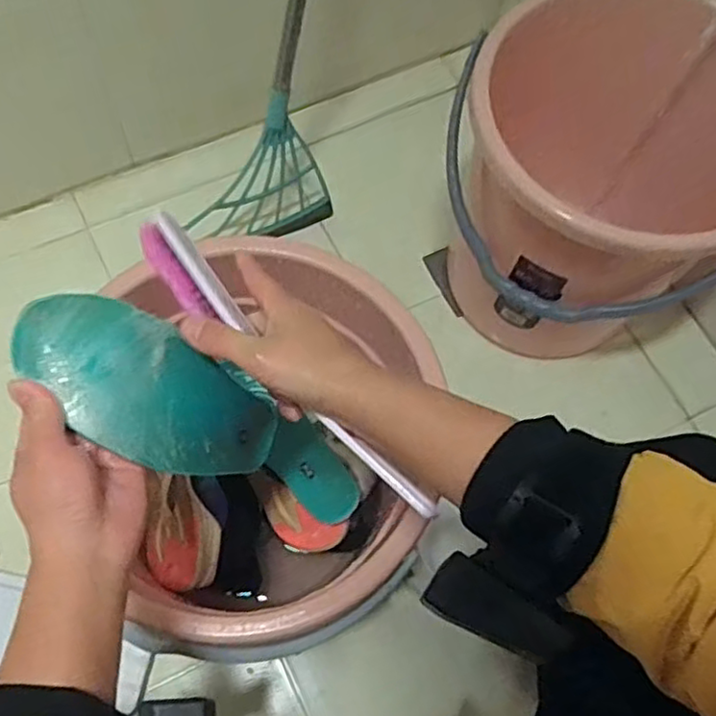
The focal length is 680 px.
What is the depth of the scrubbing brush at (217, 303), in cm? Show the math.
Edge pixels: (151, 219), (427, 519)
Real size parallel to the image plane ~ 24.3 cm
Apparent size = sqrt((427 - 151)**2 + (519 - 219)**2) = 408 px
Distance from the camera = focal length * real size / apparent size = 680 * 24.3 / 408 = 40.5 cm
